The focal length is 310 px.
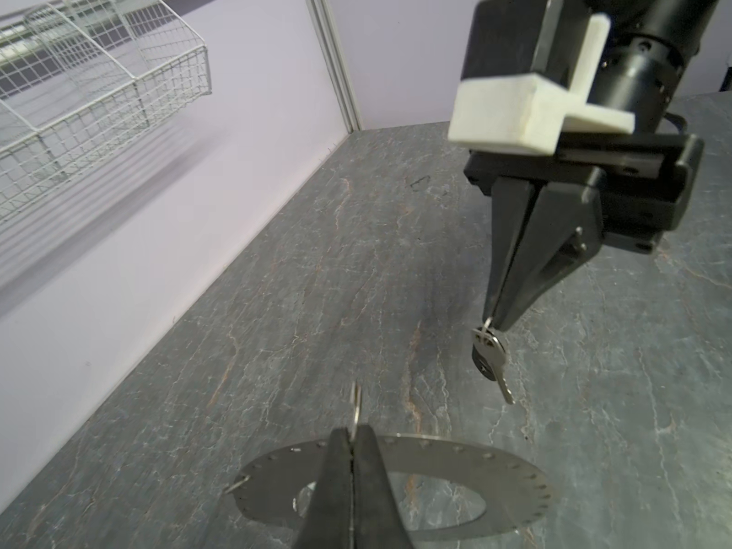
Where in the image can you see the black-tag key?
[489, 358]

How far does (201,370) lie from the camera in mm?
429

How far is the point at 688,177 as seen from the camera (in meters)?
0.142

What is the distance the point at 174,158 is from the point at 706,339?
2.337 feet

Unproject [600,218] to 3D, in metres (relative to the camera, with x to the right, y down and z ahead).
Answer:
(0.122, -0.028, 0.171)

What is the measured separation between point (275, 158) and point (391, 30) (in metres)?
0.373

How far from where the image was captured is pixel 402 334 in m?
0.373

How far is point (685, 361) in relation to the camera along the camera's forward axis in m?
0.279

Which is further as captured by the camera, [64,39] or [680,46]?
[64,39]

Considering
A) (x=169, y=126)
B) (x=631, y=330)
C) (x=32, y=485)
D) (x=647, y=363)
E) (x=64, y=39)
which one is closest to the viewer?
(x=647, y=363)

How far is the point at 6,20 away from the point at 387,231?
523mm

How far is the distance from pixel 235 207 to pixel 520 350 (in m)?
0.560

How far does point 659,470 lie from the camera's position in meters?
0.238

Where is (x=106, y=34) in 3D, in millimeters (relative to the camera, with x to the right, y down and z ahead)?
(-358, -309, 397)

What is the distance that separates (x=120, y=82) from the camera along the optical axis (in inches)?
16.72

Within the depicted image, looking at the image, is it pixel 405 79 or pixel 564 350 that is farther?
pixel 405 79

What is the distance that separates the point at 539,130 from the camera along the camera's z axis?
0.366 ft

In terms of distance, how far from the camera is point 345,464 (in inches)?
3.04
